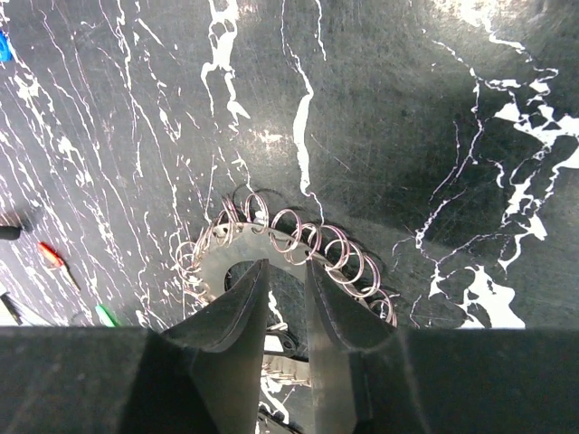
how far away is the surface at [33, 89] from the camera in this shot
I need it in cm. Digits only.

27.3

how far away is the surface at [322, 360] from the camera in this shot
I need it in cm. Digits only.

8.6

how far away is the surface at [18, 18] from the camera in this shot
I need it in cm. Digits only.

23.6

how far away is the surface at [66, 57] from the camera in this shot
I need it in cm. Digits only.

22.9

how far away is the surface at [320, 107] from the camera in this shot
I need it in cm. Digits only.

14.9

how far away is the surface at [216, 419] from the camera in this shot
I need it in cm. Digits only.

6.3

